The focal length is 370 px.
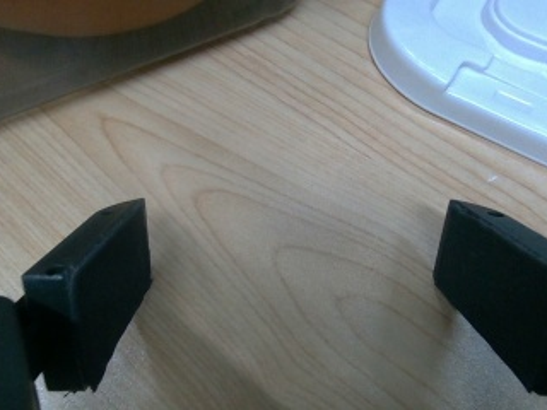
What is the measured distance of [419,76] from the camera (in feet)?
0.420

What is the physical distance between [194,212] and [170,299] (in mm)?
26

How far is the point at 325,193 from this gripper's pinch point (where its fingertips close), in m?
0.016

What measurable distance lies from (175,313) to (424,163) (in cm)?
8.9

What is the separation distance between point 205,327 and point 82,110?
0.289ft

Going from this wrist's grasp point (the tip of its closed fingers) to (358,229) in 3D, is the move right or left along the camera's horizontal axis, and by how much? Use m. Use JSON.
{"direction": "right", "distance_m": 0.021}

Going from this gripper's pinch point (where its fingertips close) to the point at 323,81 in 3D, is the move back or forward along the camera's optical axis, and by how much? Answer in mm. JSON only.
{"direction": "forward", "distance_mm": 25}

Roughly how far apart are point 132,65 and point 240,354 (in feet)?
0.356

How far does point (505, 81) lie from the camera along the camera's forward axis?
0.415ft

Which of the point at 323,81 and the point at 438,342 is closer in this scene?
the point at 438,342

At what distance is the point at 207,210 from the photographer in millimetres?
111

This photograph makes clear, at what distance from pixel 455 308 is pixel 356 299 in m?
0.026

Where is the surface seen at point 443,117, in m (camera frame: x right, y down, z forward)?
(0.058, -0.030, 0.130)

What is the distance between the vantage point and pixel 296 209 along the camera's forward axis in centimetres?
11.2

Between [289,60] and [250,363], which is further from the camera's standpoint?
[289,60]

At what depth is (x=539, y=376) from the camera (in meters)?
0.065

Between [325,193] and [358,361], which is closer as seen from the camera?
[358,361]

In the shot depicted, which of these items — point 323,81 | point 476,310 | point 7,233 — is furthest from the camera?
point 323,81

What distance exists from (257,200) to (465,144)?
0.072 meters

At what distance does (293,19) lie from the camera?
0.153m

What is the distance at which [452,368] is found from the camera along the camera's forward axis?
0.093 m

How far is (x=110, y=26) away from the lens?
0.121 metres

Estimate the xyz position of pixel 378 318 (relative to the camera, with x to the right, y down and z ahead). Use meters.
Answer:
(0.027, 0.030, 0.098)

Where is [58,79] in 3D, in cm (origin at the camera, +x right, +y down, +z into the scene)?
(-7.7, -4.5, 12.8)

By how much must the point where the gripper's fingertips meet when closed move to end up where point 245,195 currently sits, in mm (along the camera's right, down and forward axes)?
(-12, -9, 1)

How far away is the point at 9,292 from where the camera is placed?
9.7cm

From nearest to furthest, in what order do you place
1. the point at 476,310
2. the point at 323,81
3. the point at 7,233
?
the point at 476,310 < the point at 7,233 < the point at 323,81
